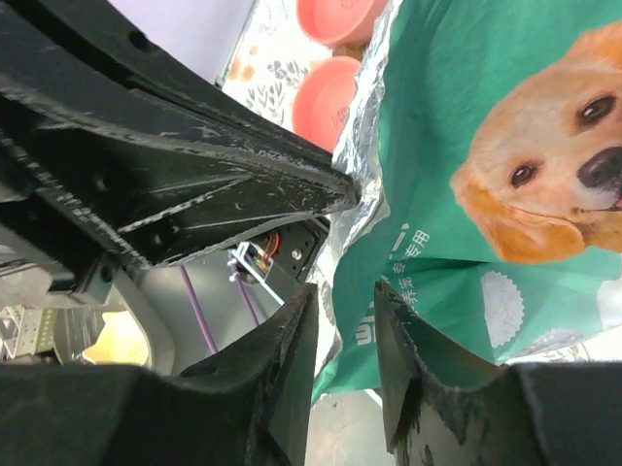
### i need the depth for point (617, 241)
0.186 m.

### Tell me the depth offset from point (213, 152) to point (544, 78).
0.025 m.

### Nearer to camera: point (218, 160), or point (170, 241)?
Point (218, 160).

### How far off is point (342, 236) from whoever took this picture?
0.147 m.

